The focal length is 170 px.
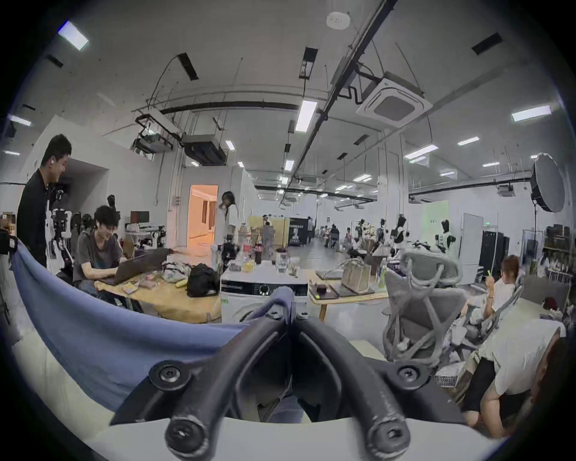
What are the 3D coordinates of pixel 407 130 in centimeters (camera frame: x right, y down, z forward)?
(440.0, -369.4, 454.4)

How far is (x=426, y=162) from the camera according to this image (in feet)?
17.072

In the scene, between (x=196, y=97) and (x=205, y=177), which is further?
(x=205, y=177)

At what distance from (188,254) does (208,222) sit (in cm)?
186.7

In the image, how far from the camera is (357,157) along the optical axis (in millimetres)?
6516

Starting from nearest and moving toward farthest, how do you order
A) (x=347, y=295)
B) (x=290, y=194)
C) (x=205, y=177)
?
(x=347, y=295) → (x=205, y=177) → (x=290, y=194)

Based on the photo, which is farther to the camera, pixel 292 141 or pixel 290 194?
pixel 290 194

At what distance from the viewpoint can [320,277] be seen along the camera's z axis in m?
1.489

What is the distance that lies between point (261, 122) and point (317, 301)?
263.42 inches

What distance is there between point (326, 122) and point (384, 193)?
11.341 ft

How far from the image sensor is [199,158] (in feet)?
15.854

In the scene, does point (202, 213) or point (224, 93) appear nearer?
point (224, 93)

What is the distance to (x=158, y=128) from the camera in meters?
3.551

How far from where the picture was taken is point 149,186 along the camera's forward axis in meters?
4.350

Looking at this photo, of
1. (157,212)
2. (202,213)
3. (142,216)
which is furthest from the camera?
(202,213)

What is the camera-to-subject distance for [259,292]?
3.420 ft

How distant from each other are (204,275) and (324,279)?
973mm

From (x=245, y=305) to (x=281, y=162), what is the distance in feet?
26.303

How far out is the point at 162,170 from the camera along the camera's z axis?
14.997 feet

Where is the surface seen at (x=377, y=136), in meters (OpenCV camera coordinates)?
(3.657, -3.829, 5.644)

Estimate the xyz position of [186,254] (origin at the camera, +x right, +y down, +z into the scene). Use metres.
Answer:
(-3.094, 0.717, 4.582)

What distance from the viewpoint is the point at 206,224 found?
615.2cm

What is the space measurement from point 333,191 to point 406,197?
12.165 feet
